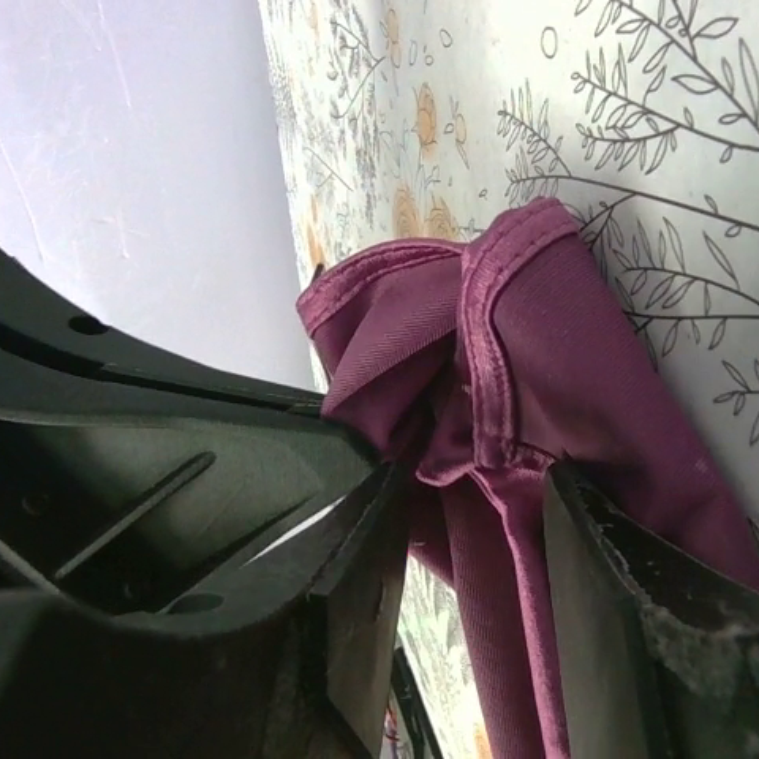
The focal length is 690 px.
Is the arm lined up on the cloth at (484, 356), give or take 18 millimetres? No.
